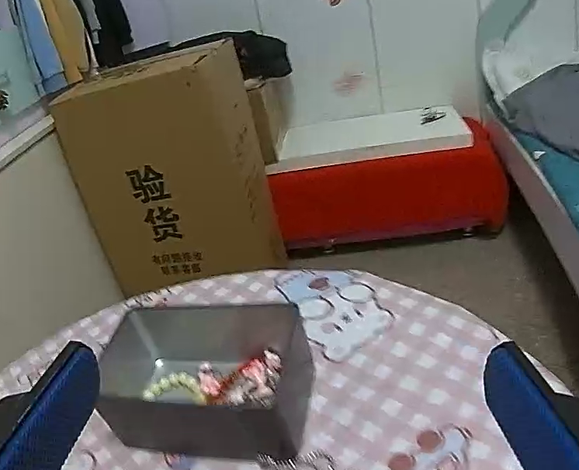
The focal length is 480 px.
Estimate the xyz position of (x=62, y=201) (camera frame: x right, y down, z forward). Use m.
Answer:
(-0.600, -0.084, 1.168)

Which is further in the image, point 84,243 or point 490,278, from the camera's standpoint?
point 490,278

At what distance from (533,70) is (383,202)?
2.341 ft

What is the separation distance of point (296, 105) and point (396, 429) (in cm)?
157.2

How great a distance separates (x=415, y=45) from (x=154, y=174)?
103.4 cm

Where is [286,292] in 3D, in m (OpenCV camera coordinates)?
(-0.003, 0.054, 0.455)

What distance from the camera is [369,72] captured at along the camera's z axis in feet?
5.427

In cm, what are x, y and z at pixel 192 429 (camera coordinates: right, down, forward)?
(-6.3, 12.8, 29.3)

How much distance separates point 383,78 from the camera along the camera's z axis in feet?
5.457

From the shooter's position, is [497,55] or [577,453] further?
[497,55]

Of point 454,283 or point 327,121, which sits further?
point 327,121

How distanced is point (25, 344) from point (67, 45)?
0.834 metres

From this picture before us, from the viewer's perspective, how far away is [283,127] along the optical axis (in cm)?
171.9

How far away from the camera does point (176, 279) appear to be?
134.1 cm

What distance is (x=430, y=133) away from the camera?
148.0 centimetres

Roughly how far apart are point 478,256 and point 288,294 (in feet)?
4.076

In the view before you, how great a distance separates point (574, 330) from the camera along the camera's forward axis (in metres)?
1.139

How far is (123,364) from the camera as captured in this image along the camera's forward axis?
13.93 inches

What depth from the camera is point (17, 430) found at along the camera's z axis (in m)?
0.074

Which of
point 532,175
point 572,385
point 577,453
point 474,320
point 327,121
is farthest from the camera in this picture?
point 327,121

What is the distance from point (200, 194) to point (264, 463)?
0.948 meters

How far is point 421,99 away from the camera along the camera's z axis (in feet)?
5.528

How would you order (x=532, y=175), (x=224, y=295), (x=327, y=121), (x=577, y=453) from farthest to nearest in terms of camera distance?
(x=327, y=121)
(x=532, y=175)
(x=224, y=295)
(x=577, y=453)
